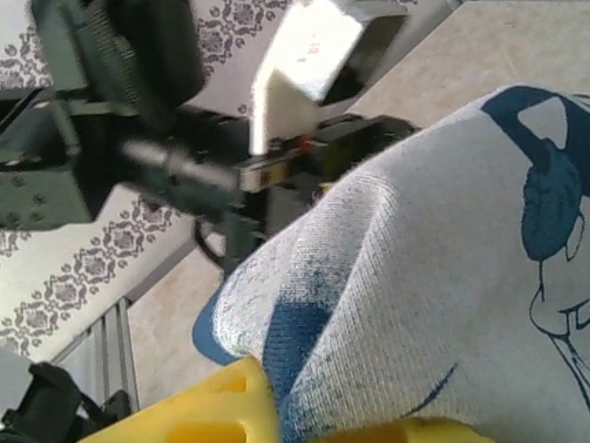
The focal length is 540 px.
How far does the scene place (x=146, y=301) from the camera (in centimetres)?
79.4

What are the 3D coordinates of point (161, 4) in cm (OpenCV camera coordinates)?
(-5.8, -9.3, 22.6)

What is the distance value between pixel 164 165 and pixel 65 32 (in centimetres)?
7.5

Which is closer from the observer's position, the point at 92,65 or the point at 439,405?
the point at 439,405

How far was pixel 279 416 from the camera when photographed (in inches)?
2.80

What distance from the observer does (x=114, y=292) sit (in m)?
0.847

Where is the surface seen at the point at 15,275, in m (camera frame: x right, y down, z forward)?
(-0.407, 0.079, 0.783)

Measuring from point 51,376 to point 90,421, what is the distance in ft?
0.231

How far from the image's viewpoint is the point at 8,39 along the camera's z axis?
0.666 m

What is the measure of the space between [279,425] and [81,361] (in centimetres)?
80.3

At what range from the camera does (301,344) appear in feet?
0.234

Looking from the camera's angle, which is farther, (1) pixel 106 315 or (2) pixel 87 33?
(1) pixel 106 315

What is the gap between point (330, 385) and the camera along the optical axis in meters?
0.068

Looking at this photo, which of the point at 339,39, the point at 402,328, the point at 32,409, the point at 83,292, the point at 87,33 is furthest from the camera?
the point at 83,292

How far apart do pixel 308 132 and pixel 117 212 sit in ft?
2.026

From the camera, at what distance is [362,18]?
7.69 inches

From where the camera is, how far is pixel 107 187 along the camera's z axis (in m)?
0.290

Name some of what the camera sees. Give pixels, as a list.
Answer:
- pale printed cloth [491, 264]
